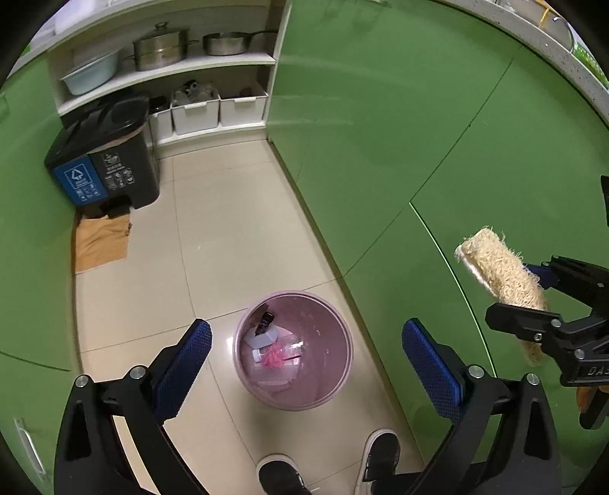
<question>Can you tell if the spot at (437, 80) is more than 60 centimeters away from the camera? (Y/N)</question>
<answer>N</answer>
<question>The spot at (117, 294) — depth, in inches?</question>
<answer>22.3 inches</answer>
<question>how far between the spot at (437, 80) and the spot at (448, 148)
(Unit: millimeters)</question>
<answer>115 millimeters</answer>
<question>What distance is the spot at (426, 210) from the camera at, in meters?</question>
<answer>0.361 meters</answer>
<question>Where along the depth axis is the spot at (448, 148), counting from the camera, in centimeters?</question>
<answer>28.0 centimeters</answer>
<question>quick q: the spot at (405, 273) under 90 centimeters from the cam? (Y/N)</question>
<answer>Y</answer>
